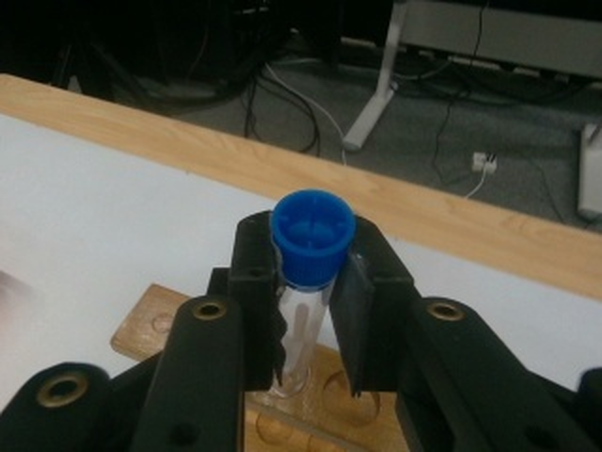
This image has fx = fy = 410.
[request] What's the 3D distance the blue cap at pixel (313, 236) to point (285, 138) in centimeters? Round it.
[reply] 146 centimeters
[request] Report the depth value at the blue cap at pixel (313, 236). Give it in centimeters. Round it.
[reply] 9 centimeters
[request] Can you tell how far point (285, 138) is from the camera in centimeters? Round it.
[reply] 151 centimeters
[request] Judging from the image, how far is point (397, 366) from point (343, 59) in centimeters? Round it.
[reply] 205 centimeters
